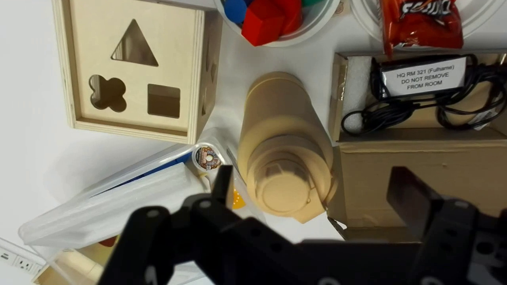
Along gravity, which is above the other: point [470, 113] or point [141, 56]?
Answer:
Point [141, 56]
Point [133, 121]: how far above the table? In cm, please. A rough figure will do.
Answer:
~13 cm
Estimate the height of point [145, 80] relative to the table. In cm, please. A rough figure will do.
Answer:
~13 cm
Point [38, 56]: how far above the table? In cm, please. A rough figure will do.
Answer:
~0 cm
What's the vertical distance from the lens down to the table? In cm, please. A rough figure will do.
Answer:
~44 cm
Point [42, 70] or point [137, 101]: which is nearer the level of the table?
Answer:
Point [42, 70]
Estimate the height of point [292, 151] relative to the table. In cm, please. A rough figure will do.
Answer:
~23 cm
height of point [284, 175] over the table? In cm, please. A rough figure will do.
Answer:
~26 cm
